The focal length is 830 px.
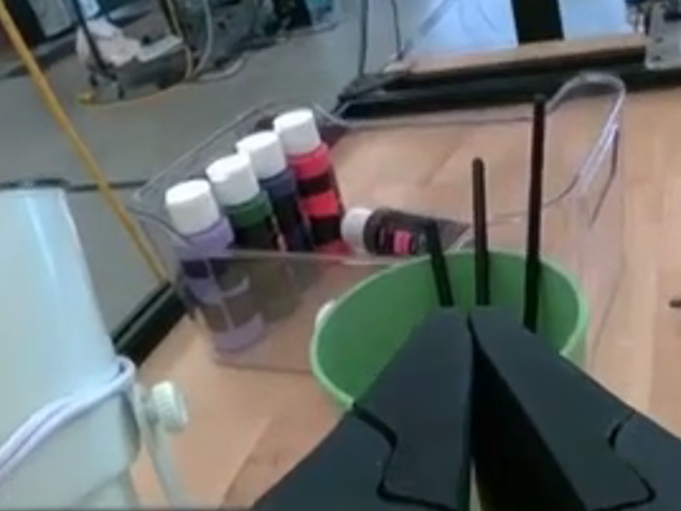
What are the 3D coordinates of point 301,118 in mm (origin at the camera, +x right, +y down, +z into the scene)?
(-25, -89, 528)

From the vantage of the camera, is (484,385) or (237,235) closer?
(484,385)

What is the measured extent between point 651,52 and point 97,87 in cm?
432.3

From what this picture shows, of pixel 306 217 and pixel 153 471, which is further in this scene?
pixel 306 217

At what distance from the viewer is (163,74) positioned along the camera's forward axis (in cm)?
453.0

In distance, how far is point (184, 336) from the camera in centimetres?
53.1

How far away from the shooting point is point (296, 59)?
4215mm

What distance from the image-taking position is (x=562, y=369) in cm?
8.4

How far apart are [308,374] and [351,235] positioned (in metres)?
0.117

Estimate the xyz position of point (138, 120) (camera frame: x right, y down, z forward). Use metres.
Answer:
(-0.967, -0.651, 3.968)

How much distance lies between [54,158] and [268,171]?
10.772ft

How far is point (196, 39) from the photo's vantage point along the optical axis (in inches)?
182.88

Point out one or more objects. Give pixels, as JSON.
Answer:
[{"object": "green cup", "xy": [382, 336]}]

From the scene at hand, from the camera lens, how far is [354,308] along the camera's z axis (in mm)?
284

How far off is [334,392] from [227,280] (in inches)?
8.97

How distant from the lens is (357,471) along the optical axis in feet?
0.215

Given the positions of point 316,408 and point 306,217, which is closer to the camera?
point 316,408

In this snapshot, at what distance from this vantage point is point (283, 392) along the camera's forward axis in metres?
0.453
